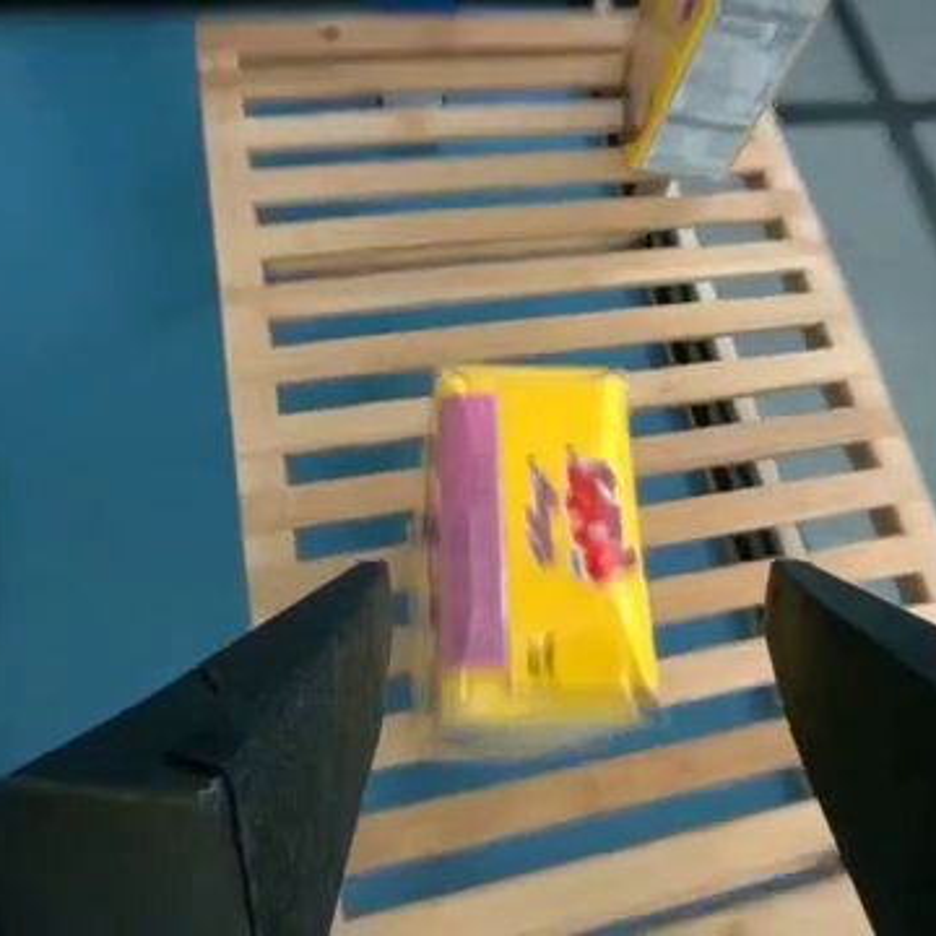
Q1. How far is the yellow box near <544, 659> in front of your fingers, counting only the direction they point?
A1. About 1.5 in, forward only.

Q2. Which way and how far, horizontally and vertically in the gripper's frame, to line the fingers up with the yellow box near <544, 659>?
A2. It's 0.2 in to the left and 1.3 in down in the gripper's frame.

